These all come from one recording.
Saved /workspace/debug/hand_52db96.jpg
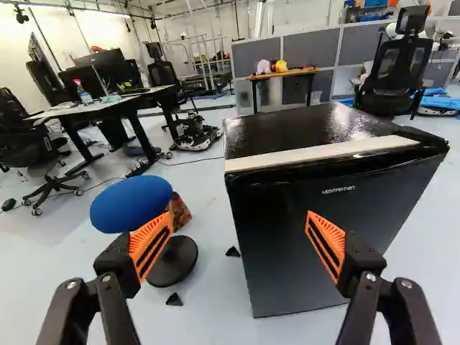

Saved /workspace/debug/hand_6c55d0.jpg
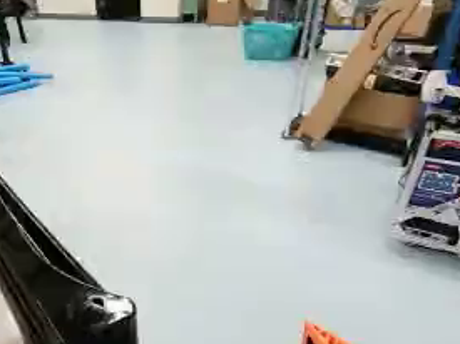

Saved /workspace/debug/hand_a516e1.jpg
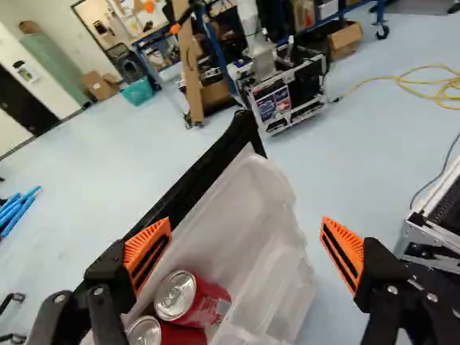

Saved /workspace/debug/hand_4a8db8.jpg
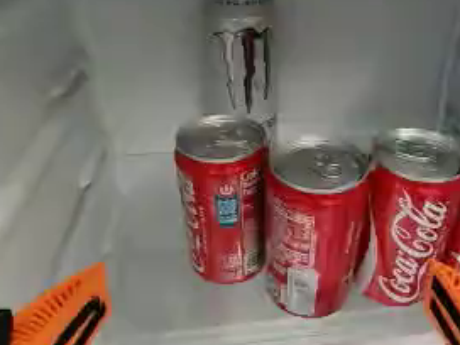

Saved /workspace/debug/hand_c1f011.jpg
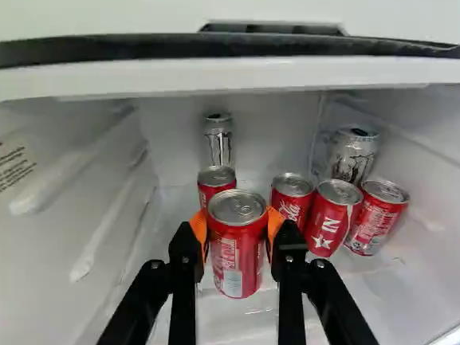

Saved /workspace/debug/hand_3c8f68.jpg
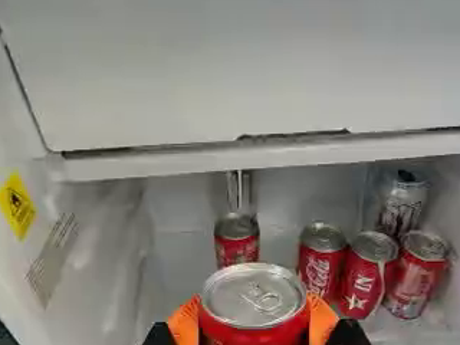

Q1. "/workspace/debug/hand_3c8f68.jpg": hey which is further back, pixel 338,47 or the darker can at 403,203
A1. The darker can at 403,203

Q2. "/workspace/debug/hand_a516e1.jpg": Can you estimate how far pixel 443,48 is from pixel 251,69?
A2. Approx. 1.71 metres

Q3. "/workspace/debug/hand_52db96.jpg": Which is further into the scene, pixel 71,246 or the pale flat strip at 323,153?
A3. Pixel 71,246

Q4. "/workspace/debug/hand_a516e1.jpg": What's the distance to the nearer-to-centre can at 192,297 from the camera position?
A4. Approx. 0.22 metres

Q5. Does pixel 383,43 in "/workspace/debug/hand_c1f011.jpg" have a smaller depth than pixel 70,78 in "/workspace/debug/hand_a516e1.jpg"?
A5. Yes

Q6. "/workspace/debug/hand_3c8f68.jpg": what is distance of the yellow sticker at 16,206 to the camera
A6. Approx. 0.21 metres

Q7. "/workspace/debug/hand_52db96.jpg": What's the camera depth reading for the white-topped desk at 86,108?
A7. Approx. 1.43 metres

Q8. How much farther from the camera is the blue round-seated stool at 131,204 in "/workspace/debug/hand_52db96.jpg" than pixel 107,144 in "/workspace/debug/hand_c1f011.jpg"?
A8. 0.38 metres

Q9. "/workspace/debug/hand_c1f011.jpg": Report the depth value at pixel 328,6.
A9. Approx. 0.10 metres

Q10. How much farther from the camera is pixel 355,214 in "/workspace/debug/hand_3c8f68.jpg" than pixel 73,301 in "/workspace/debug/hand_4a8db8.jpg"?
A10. 0.46 metres

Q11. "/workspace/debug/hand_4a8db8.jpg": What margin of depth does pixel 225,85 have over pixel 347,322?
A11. Approx. 0.11 metres

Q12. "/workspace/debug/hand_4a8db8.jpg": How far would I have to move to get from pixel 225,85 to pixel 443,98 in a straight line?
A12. Approx. 0.25 metres

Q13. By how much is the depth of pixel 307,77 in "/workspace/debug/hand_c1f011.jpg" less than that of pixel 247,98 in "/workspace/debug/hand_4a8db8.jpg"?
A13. 0.24 metres

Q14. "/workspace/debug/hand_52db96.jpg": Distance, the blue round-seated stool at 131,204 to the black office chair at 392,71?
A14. Approx. 2.12 metres

